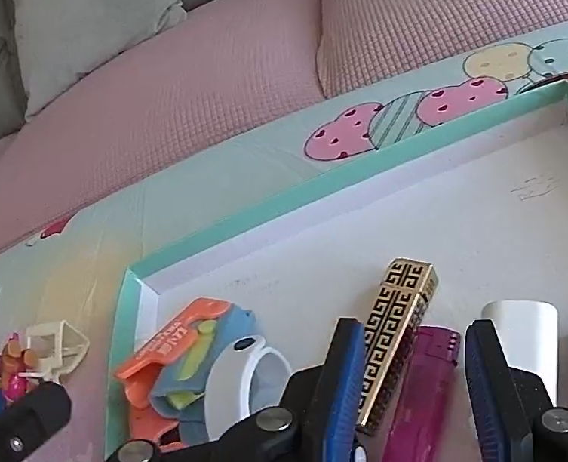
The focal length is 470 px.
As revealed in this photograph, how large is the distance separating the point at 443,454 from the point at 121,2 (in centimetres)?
85.0

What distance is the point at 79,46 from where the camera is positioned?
2.525 feet

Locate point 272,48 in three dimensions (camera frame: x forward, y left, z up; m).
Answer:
(0.531, 0.021, 0.216)

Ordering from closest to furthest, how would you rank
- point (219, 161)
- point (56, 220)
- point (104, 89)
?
point (219, 161)
point (56, 220)
point (104, 89)

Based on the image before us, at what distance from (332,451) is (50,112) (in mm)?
873

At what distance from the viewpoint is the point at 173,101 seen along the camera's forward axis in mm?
524

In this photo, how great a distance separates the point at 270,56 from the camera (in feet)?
1.689

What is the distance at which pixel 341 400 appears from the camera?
90 mm

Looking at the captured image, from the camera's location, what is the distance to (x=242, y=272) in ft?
0.904

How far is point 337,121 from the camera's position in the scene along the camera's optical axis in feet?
1.107

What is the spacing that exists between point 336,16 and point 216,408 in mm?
499

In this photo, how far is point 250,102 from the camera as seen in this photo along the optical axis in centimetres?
46.3

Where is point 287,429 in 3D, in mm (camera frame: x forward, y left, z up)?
(82, 1, -37)

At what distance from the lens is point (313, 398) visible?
0.091 metres

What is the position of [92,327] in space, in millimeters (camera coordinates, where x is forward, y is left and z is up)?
(321, 146, -70)

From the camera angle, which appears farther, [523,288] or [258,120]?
[258,120]

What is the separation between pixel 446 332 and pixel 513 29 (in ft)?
1.042

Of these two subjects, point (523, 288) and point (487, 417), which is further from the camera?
point (523, 288)

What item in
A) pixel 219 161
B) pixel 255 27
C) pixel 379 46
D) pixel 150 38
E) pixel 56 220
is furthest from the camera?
pixel 150 38

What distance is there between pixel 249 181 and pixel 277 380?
169mm

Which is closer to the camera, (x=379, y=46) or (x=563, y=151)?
(x=563, y=151)

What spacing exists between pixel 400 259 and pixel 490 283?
0.142 ft

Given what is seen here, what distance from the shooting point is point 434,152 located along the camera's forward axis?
0.792 ft
